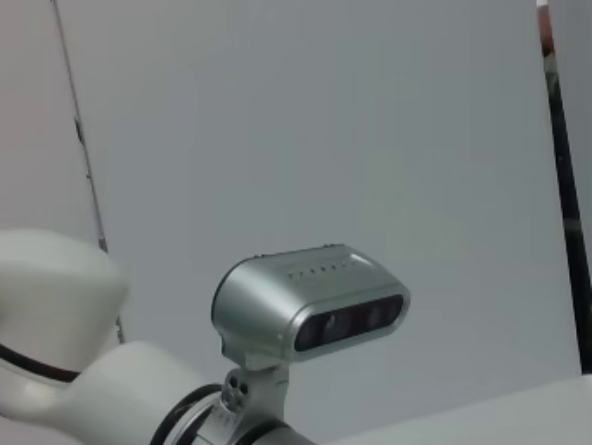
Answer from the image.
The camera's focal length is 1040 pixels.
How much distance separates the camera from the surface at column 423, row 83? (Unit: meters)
Around 0.878 meters.
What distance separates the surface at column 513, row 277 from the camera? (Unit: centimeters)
Somewhere near 92.2 centimeters.
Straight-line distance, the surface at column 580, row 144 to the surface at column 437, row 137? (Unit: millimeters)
Roughly 136 millimeters in a straight line.
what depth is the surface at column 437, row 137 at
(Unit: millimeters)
About 887 millimeters.
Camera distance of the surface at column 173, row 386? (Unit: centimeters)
The depth is 49.7 centimeters.
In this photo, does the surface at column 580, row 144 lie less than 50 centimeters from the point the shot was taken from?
Nope
